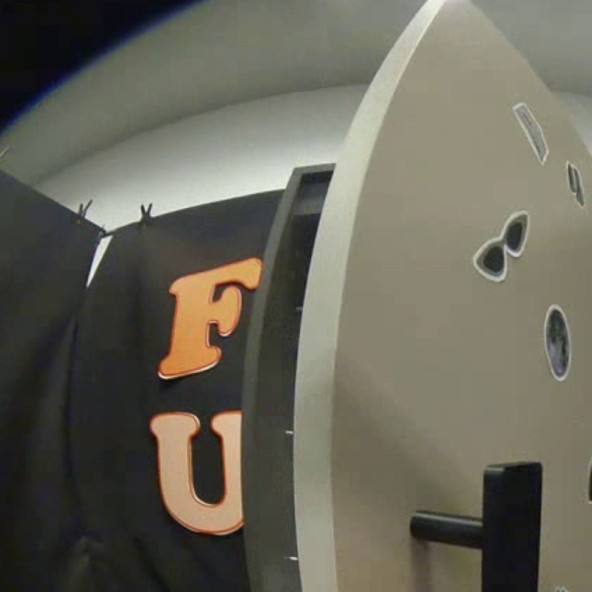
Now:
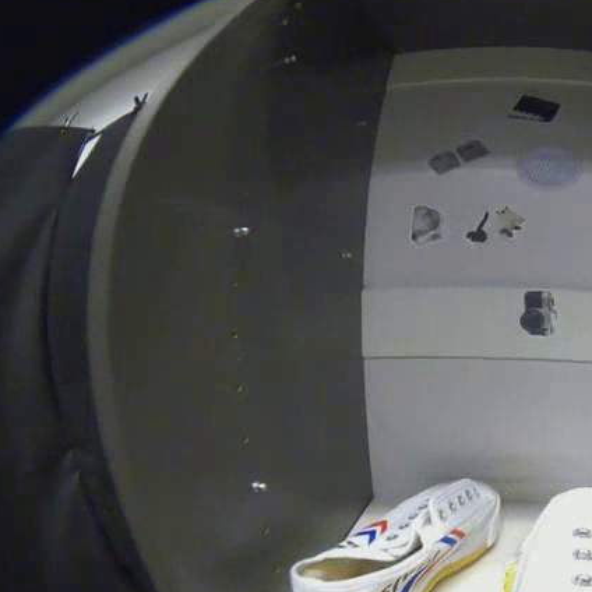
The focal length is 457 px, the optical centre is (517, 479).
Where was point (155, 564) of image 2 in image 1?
[261, 568]
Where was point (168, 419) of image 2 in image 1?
[271, 506]
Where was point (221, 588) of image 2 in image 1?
[280, 591]
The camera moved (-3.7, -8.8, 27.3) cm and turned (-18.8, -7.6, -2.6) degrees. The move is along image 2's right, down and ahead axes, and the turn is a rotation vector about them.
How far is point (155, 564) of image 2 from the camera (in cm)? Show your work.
Match in image 1: (261, 568)
Lens distortion: too large to triangulate
Depth by eye ≈ 14.9 cm
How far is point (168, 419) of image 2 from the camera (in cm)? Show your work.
Match in image 1: (271, 506)
Lens distortion: too large to triangulate
Depth by eye ≈ 15.6 cm
